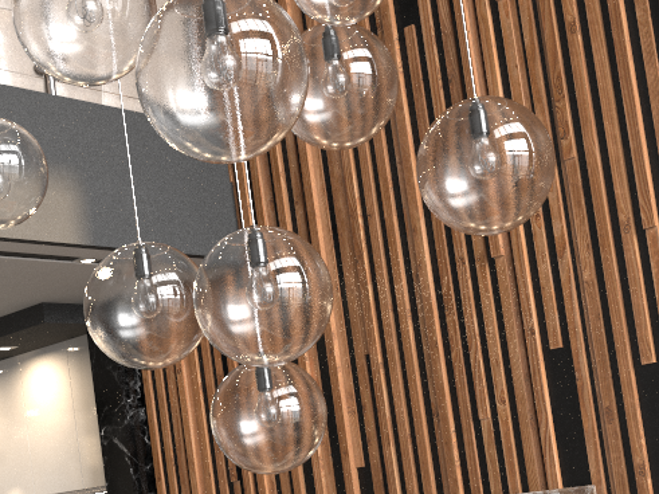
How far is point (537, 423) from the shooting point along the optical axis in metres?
4.35

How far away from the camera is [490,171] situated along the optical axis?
200 cm

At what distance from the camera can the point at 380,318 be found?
4841 mm

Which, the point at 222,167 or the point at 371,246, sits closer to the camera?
the point at 371,246

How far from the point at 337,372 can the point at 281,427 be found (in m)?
2.66

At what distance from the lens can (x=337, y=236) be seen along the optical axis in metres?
5.02

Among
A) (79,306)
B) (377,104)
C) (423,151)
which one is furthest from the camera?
(79,306)

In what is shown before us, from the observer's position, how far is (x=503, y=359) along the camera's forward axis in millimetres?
4463

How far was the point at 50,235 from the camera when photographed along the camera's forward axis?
14.8 ft

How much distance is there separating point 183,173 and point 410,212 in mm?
1051

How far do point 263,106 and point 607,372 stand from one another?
289 centimetres

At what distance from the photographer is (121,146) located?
4.93 m

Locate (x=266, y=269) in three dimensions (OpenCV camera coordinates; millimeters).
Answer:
(-102, 36, 1901)

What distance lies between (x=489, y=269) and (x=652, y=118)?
796 millimetres

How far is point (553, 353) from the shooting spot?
434 centimetres

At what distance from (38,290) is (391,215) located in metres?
1.70

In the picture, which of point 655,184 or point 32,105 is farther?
point 32,105

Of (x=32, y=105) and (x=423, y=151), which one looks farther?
(x=32, y=105)

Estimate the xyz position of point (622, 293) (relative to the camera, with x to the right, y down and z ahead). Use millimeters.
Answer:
(1020, 168, 4190)

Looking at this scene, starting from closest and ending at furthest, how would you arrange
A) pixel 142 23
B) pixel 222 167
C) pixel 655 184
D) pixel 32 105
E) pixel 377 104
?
pixel 142 23 < pixel 377 104 < pixel 655 184 < pixel 32 105 < pixel 222 167

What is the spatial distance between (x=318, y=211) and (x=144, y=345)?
3001mm

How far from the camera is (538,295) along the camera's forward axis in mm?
4394

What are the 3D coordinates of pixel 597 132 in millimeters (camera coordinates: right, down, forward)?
(942, -393, 4307)
